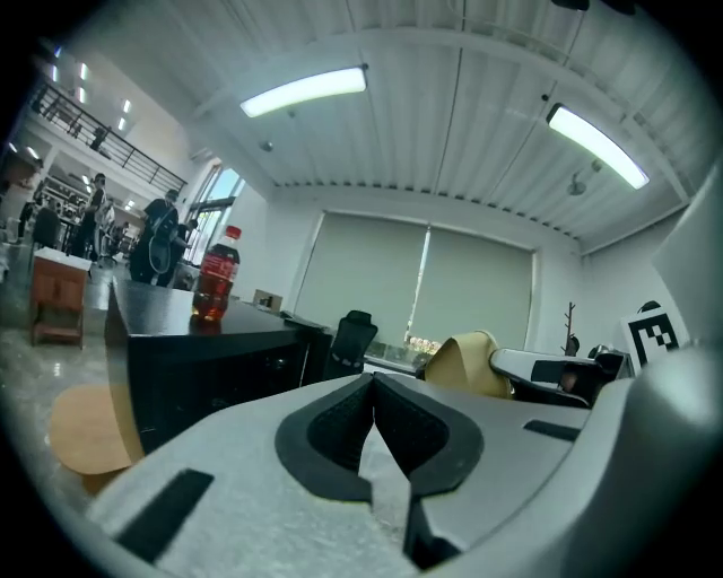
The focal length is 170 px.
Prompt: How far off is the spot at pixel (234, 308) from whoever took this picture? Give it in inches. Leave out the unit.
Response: 14.4

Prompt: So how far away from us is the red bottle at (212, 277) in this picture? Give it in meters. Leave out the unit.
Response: 0.212

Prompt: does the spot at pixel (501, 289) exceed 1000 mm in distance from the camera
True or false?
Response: True.

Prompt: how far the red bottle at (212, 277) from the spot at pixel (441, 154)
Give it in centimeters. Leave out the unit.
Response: 219.5

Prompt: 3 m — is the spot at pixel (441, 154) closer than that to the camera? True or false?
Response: True.

